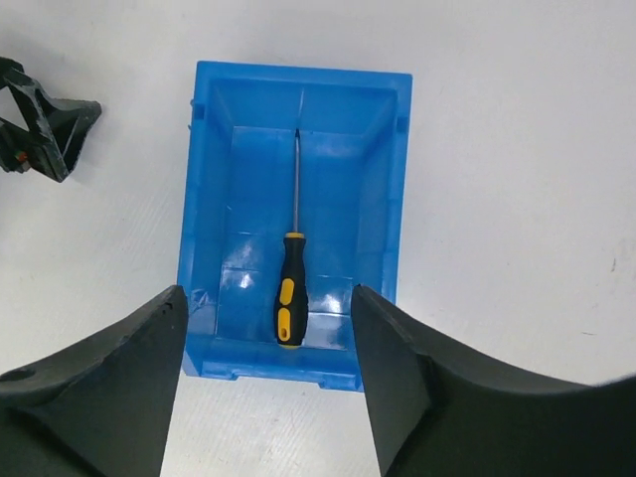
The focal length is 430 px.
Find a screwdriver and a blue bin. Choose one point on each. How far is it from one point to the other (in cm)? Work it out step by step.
Screwdriver: at (292, 297), depth ≈ 37.4 cm
Blue bin: at (256, 101), depth ≈ 34.1 cm
Gap in the image plane ≈ 16.2 cm
Depth gap = 37.4 - 34.1 = 3.3 cm
Straight-line distance = √(gap in the image plane² + depth gap²) = √(16.2² + 3.3²) = 16.5 cm
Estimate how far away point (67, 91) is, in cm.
41.6
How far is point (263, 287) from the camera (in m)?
0.403
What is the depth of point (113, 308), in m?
0.409
